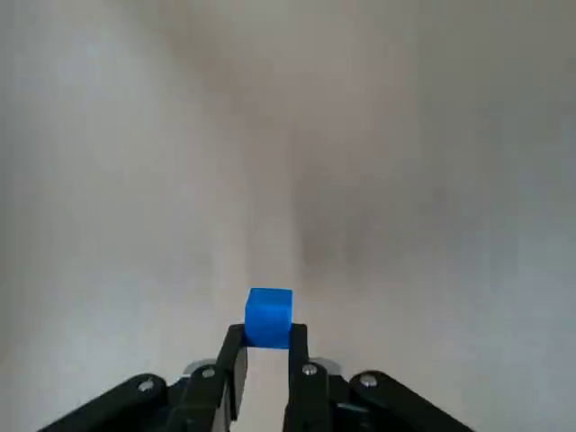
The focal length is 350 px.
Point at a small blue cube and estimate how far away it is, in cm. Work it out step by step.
Location: (268, 305)
Endpoints: (268, 288), (268, 347)
Size in pixels = 347 − 288 = 59 px
True size ≈ 2.4 cm
Depth = focal length × true size / size in pixels = 350 × 2.4 / 59 = 14.2 cm
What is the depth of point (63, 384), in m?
0.22
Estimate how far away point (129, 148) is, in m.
0.23
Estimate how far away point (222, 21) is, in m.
0.23
